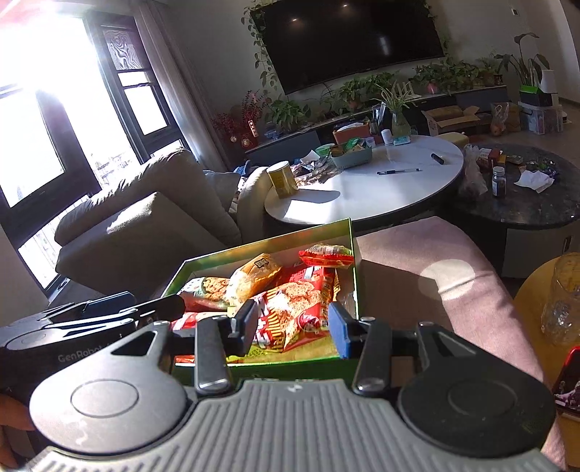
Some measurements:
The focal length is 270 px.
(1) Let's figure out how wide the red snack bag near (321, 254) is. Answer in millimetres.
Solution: About 24 millimetres.
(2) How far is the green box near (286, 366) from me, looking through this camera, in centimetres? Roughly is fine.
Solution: About 19 centimetres.
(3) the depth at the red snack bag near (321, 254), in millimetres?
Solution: About 276 millimetres.
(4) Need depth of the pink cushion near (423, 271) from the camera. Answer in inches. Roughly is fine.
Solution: About 12 inches.
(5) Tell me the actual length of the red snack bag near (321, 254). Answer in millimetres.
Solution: About 58 millimetres.
